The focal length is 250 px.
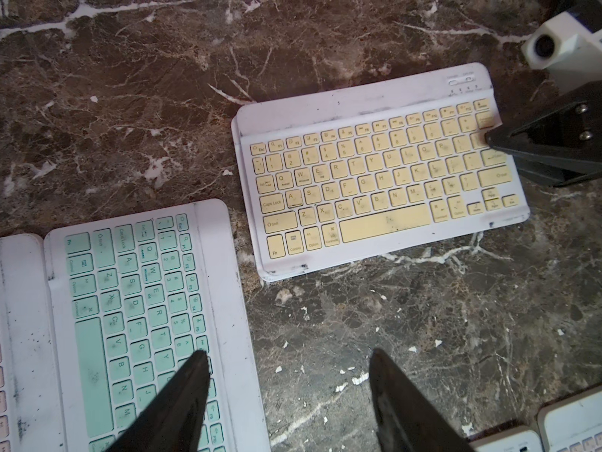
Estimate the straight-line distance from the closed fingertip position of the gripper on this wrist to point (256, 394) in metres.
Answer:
0.15

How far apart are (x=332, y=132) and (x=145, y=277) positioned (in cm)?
21.6

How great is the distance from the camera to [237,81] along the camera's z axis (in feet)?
0.83

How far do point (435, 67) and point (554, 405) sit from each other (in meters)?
0.36

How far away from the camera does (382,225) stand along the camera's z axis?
259mm

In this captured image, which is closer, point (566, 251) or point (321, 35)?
point (321, 35)

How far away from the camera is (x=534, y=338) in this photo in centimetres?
28.8

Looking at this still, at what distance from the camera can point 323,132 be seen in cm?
25.9

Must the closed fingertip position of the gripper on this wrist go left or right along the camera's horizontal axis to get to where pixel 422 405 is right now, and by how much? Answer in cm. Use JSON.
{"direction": "right", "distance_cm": 3.8}

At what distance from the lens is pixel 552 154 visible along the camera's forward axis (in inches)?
8.54

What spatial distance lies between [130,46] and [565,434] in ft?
1.85

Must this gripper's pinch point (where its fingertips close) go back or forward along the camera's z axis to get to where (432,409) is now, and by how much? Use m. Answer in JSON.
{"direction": "back", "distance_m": 0.026}

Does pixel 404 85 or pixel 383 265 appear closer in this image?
pixel 383 265

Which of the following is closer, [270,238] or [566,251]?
[270,238]

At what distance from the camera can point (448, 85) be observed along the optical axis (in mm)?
289

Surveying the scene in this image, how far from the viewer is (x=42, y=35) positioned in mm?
218

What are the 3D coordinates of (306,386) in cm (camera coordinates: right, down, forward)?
(0.4, 13.6, 23.3)

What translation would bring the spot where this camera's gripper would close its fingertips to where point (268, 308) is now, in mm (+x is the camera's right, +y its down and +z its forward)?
(-26, 23, 138)

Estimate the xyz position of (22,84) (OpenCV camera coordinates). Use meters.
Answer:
(-0.251, -0.119, 0.210)

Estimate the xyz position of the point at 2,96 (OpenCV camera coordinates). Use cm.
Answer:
(-26.5, -10.7, 20.6)

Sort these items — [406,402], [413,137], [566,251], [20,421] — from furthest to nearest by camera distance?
[566,251] > [413,137] > [20,421] > [406,402]

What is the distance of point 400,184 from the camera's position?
268 millimetres

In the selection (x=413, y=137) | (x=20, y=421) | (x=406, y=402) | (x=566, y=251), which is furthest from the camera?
(x=566, y=251)

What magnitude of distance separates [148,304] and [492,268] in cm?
34.4

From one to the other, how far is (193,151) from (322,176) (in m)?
0.13

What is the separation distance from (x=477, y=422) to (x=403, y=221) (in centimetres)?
19.7

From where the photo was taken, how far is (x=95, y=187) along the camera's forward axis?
0.703 ft
